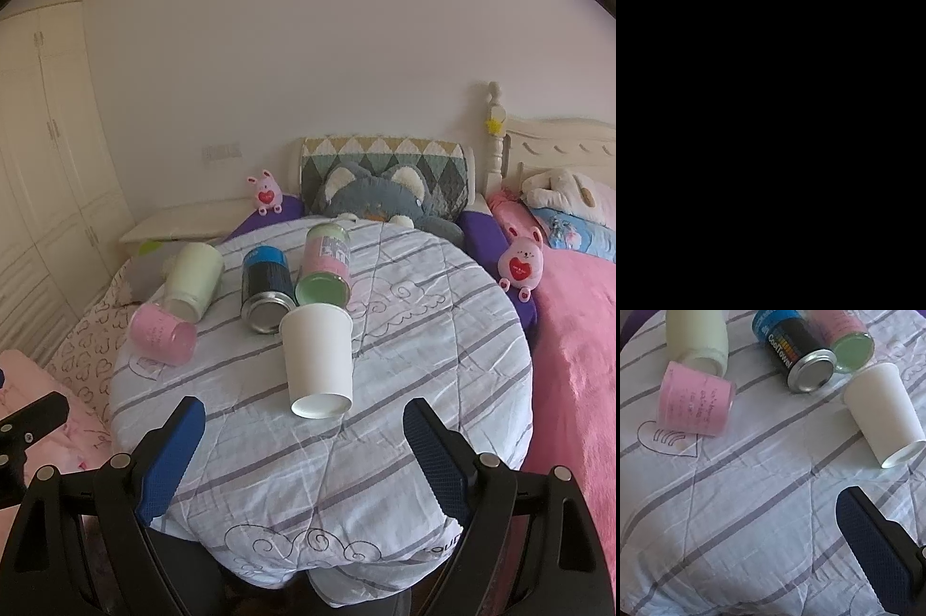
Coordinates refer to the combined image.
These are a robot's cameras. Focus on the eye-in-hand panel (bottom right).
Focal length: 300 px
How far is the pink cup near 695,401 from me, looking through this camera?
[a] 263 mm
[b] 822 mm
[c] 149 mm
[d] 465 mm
a
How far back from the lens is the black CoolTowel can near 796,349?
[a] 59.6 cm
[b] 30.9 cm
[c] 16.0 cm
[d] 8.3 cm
b
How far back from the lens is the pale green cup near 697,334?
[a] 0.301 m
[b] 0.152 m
a
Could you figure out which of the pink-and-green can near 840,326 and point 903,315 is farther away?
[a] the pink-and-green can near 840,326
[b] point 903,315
b
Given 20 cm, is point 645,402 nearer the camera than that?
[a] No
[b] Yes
a
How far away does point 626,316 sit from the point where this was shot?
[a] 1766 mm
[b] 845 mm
b
